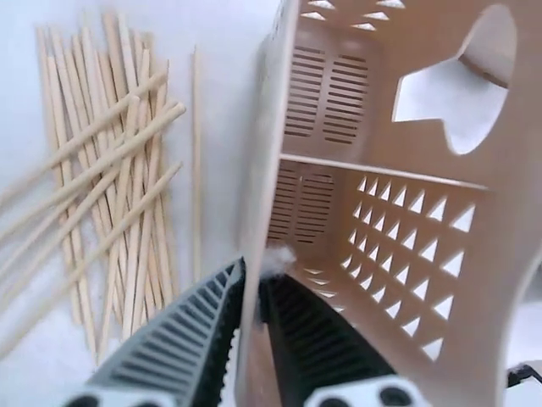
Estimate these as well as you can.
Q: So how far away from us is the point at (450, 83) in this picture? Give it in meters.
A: 0.243
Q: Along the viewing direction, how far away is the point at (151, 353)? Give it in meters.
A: 0.088
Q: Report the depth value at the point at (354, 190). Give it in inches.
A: 9.5
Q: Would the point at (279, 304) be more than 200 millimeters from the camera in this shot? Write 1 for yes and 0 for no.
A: 0
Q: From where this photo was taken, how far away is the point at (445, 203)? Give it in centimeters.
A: 15.3
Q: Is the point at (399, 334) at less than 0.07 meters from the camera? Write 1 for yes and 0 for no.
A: 0
